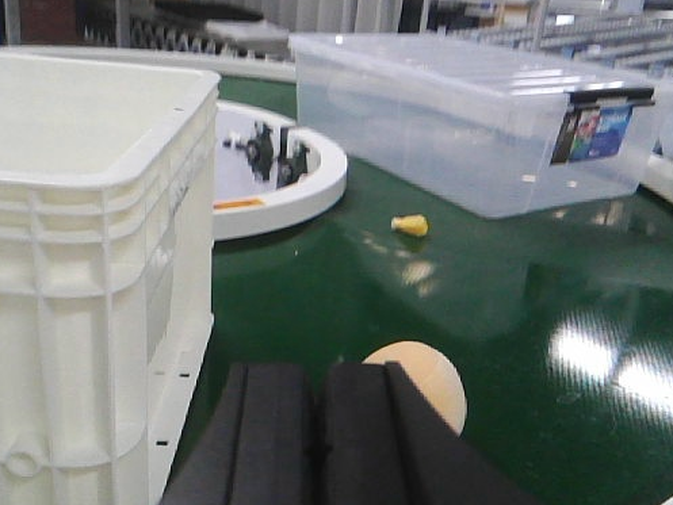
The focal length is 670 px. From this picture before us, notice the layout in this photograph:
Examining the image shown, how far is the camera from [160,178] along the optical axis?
335 millimetres

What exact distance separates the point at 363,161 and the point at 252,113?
25.2cm

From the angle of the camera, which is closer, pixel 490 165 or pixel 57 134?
pixel 57 134

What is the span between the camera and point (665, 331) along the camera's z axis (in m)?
0.668

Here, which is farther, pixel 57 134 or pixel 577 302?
pixel 577 302

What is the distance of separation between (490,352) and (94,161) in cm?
37.7

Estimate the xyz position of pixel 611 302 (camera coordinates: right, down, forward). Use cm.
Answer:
(28.7, 5.2, 71.5)

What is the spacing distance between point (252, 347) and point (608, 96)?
2.050 ft

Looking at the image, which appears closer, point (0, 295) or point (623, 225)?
point (0, 295)

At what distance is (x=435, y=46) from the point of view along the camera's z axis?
1278 millimetres

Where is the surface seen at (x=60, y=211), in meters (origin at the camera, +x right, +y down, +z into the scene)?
(-0.109, -0.016, 0.263)

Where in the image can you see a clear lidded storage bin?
[475,122]

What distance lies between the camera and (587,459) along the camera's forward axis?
485mm

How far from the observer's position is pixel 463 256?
2.581 feet

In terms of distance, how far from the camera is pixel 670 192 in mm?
1042

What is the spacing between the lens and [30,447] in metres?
0.312

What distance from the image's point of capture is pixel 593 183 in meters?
1.010

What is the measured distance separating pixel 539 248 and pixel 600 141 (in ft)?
0.768
